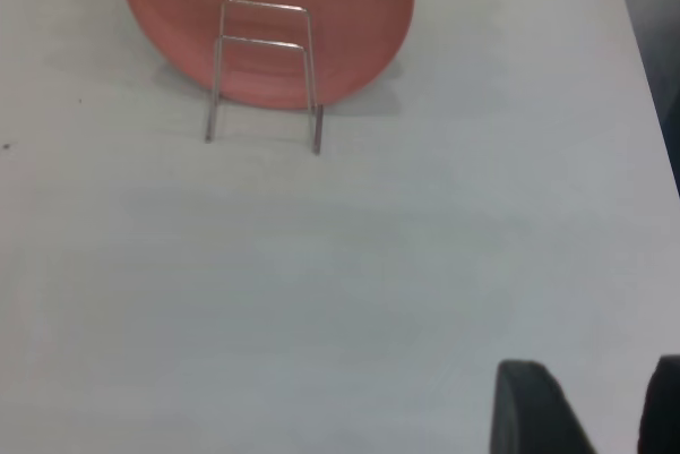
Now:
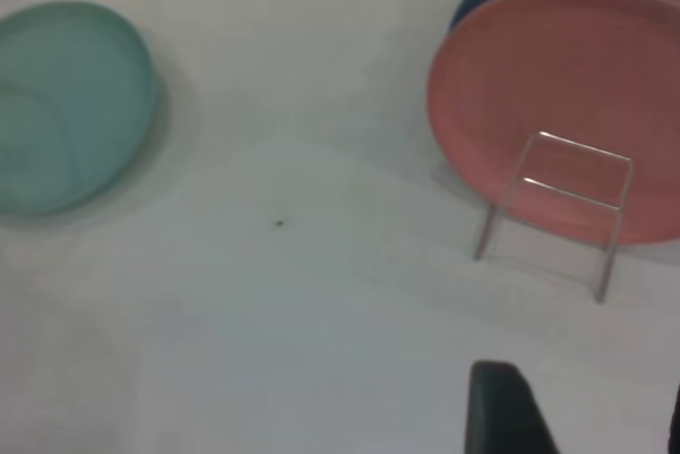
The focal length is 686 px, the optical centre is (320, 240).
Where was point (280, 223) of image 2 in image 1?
[5, 146]
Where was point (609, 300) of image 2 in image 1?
[324, 150]
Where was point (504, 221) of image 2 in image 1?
[226, 107]
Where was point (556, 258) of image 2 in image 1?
[275, 128]
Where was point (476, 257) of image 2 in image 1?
[207, 139]
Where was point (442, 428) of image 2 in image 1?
[205, 283]
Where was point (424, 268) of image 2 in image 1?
[162, 158]
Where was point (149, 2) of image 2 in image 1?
out of view
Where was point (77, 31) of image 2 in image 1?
out of view
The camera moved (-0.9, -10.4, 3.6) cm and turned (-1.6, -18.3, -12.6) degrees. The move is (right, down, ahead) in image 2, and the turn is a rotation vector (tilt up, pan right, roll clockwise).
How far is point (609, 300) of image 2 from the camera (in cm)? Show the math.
In image 1: (324, 150)
Lens distortion: small
With the camera's turn undone = (324, 150) rotated by (1.6, 18.3, 12.6) degrees = (574, 153)
Disparity in y = 153 - 300 = -147 px
Pixels from centre = 153 - 240 = -87 px
Depth = (focal length × move down - pixels from centre × move ahead) / disparity = (686 × (-10.4) - (-87) × 3.6) / (-147) = (-7134.4 - (-313.2)) / (-147) = -6821.2 / (-147) = 46.4 cm
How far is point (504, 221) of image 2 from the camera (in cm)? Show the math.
In image 1: (226, 107)
Lens distortion: small
With the camera's turn undone = (226, 107) rotated by (1.6, 18.3, 12.6) degrees = (480, 92)
Disparity in y = 92 - 221 = -129 px
Pixels from centre = 92 - 240 = -148 px
Depth = (focal length × move down - pixels from centre × move ahead) / disparity = (686 × (-10.4) - (-148) × 3.6) / (-129) = (-7134.4 - (-532.8)) / (-129) = -6601.6 / (-129) = 51.2 cm
